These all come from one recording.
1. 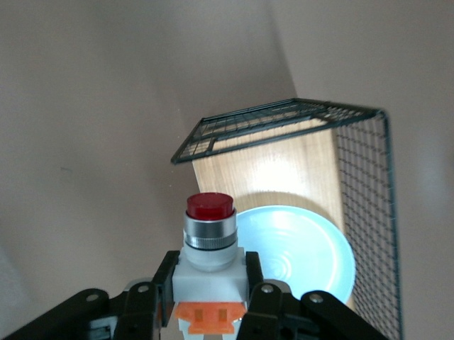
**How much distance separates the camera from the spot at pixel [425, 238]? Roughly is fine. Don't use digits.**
Twenty inches.

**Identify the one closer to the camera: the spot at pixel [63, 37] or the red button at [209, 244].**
The red button at [209, 244].

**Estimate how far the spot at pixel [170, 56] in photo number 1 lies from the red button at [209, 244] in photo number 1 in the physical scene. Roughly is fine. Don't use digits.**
Fourteen inches.

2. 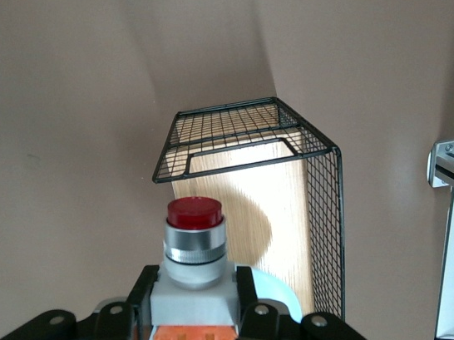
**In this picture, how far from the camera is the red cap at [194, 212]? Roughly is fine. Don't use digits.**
Five inches.

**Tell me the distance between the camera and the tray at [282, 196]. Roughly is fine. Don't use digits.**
Fifteen inches.

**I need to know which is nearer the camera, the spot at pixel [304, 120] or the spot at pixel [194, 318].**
The spot at pixel [194, 318].

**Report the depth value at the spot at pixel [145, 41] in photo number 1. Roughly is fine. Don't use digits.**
Sixteen inches.

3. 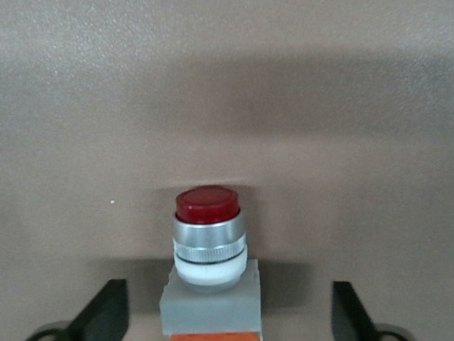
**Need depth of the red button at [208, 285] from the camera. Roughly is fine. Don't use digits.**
Five inches.

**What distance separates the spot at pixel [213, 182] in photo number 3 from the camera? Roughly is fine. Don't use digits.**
Six inches.

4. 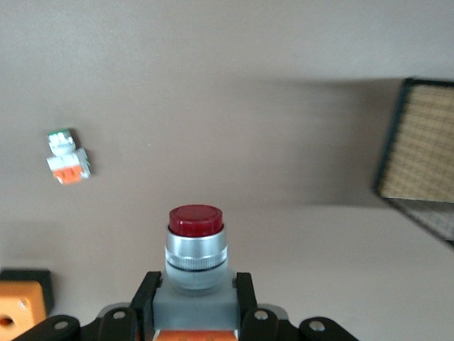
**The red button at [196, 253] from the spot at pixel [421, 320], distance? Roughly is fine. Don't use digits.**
Twenty-three inches.

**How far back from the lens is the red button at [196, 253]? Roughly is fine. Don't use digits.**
Five inches.

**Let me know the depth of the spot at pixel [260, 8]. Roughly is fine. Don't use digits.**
Fourteen inches.

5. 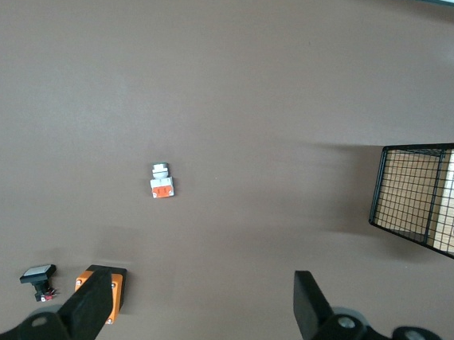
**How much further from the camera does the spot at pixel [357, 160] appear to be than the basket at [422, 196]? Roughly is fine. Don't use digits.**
Five inches.

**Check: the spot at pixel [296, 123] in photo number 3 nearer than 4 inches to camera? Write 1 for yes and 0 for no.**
0

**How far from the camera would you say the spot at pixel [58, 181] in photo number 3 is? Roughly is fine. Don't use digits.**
Six inches.

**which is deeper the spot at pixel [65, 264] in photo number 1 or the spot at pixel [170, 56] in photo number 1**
The spot at pixel [65, 264] in photo number 1.

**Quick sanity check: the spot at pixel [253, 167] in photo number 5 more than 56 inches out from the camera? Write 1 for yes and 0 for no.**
0

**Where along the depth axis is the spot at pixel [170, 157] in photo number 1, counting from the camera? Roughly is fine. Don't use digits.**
Eighteen inches.

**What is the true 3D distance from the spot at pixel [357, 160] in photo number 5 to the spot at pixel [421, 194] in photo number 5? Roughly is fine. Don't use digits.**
Five inches.

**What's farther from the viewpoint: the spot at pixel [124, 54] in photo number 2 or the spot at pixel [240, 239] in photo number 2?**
The spot at pixel [124, 54] in photo number 2.

